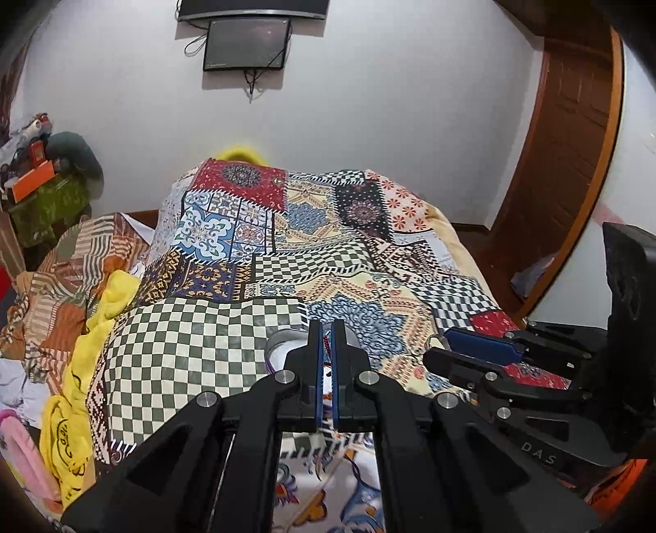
Tell which is farther away: the spot at x=207, y=170 or the spot at x=296, y=439. Answer in a sentence.
In this photo, of the spot at x=207, y=170 and the spot at x=296, y=439, the more distant one is the spot at x=207, y=170.

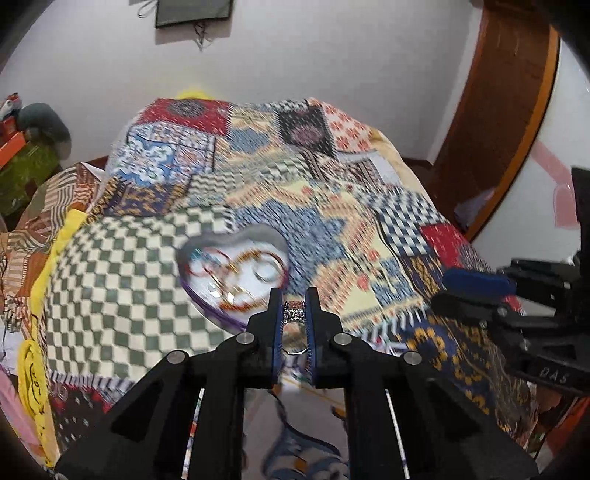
Tell which is farther away: the spot at x=203, y=116 or the spot at x=366, y=350. Answer in a sentence.
In this photo, of the spot at x=203, y=116 and the spot at x=366, y=350, the more distant one is the spot at x=203, y=116.

